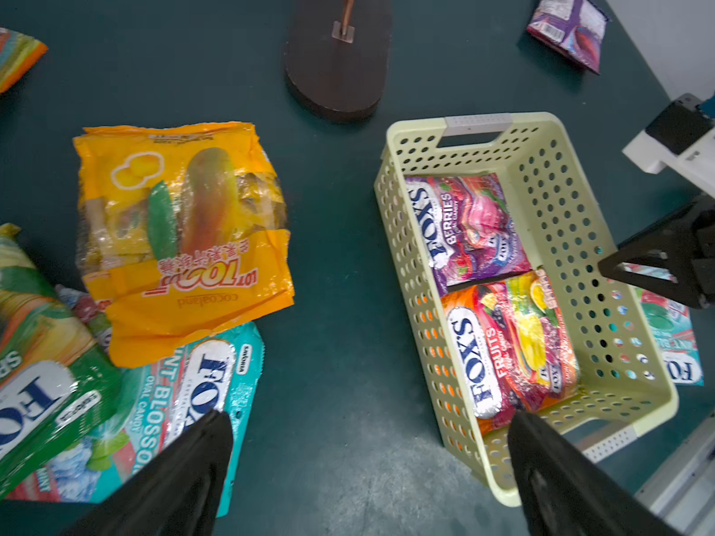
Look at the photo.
**Question:** Tell me if the yellow bag @ column 188, row 241 is nearer to the camera than 17 inches. Answer yes or no.
**Answer:** yes

**Question:** Report the depth value at the green bag @ column 16, row 371.
**Answer:** ~8.0 inches

**Question:** Camera-to-teal bag @ column 206, row 385 range?
**Answer:** ~9.4 inches

**Question:** How far back from the lens is the surface at column 103, row 267?
**Answer:** ~8.8 inches

**Question:** distance from camera to the surface at column 163, row 32?
**Answer:** ~12.7 inches

**Question:** Need the farther of the surface at column 465, row 203 and the surface at column 239, row 344 from the camera.
**Answer:** the surface at column 465, row 203

